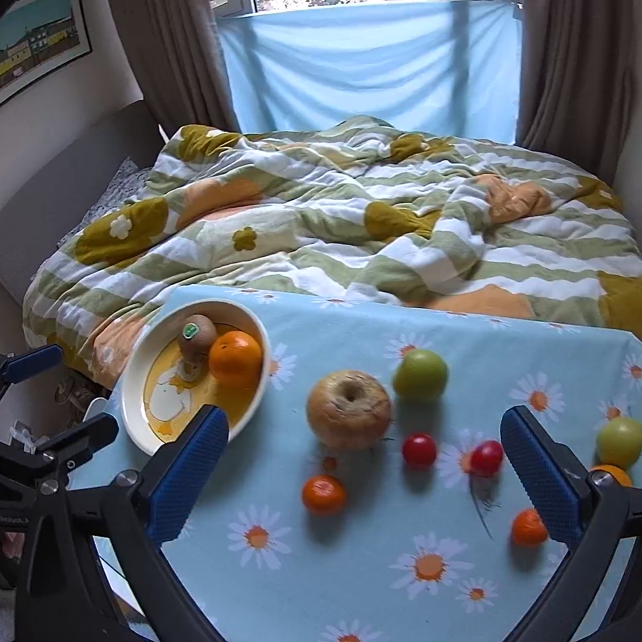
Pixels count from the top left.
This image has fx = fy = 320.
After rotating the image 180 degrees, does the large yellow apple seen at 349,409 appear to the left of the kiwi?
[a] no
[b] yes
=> b
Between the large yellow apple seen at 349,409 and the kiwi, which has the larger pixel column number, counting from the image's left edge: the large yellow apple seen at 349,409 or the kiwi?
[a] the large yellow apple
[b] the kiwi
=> a
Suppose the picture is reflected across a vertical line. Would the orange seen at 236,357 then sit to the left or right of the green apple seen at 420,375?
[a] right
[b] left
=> a
